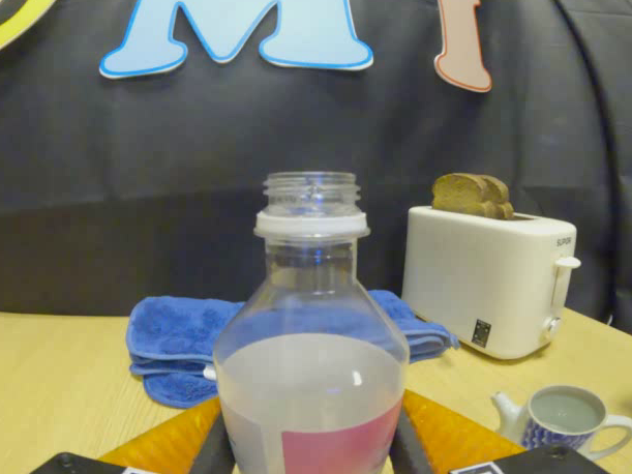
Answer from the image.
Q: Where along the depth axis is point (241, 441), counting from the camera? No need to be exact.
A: 9 centimetres
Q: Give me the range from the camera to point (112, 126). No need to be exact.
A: 34 centimetres
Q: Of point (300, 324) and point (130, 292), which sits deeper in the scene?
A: Point (130, 292)
